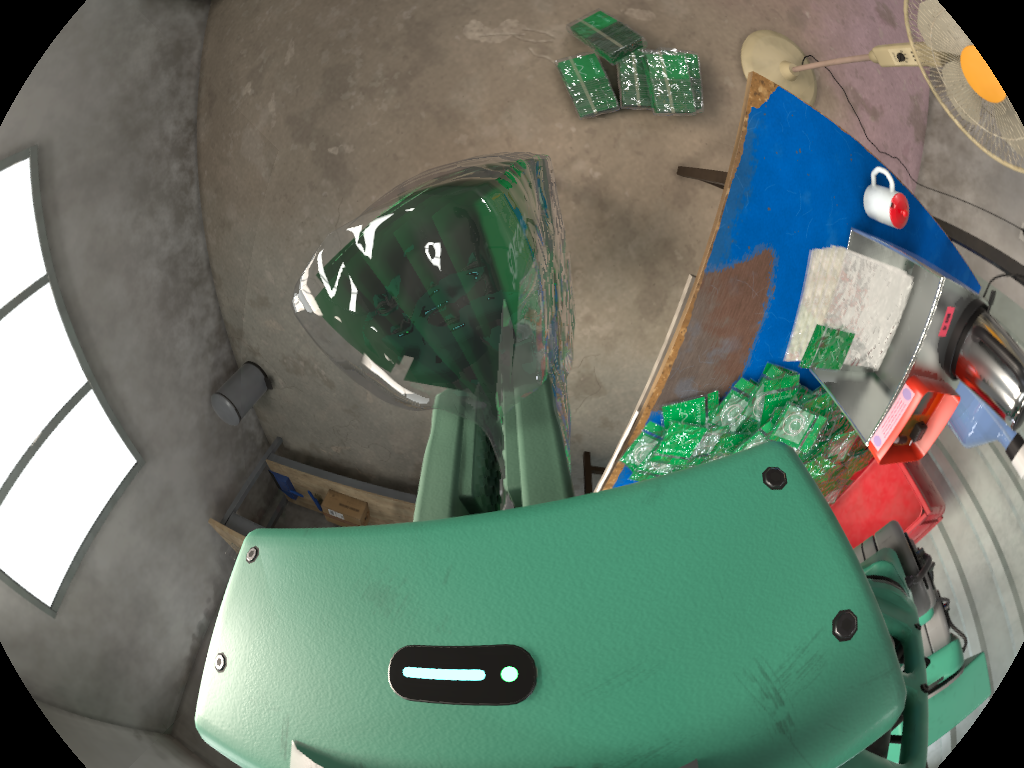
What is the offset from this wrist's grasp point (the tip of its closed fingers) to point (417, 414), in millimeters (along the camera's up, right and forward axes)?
(-193, -524, 1737)

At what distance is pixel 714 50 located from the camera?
0.67m

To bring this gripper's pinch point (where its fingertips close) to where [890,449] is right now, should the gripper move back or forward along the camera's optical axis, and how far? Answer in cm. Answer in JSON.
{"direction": "forward", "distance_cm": 26.3}

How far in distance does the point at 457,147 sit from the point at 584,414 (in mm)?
1366

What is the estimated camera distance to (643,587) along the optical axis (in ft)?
0.11

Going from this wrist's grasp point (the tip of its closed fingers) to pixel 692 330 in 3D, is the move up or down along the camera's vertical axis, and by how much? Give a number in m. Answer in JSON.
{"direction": "up", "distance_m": 0.089}

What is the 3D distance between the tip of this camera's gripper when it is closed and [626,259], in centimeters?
128.8

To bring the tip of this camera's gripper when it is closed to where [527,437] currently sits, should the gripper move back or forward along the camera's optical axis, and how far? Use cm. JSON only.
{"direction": "back", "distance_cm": 6.8}

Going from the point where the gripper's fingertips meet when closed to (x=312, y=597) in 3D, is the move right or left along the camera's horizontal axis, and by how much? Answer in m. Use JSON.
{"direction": "left", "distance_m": 0.027}

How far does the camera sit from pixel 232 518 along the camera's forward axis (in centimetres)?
161.3

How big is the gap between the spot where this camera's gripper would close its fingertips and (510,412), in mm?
66

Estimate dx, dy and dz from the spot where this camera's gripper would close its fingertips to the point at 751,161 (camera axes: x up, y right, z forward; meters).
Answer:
(0.376, 0.434, 0.278)

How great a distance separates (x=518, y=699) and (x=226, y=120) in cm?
211.8

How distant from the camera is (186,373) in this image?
137.6 centimetres

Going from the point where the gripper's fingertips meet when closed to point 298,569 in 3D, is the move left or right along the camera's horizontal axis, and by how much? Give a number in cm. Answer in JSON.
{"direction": "left", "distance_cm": 3.2}

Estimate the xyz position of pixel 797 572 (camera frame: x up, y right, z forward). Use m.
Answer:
(-0.023, 0.035, 0.028)

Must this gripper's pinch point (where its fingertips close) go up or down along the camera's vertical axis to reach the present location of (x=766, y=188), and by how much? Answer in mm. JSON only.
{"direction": "up", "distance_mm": 339}

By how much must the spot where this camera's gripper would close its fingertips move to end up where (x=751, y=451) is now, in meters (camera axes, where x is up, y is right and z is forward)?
(-0.033, 0.043, -0.100)

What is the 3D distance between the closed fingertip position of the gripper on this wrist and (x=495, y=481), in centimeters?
7.3

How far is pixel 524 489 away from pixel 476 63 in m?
1.41
